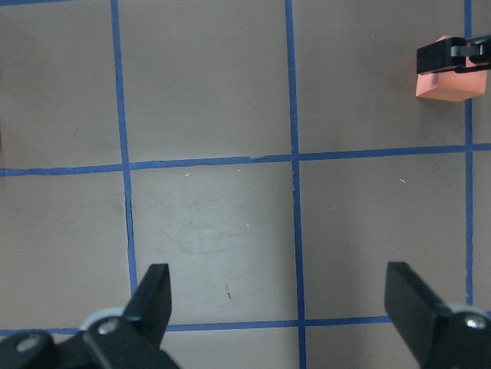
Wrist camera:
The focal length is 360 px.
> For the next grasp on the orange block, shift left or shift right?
Right
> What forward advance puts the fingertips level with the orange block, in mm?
299 mm
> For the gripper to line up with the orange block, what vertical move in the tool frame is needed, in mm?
96 mm up
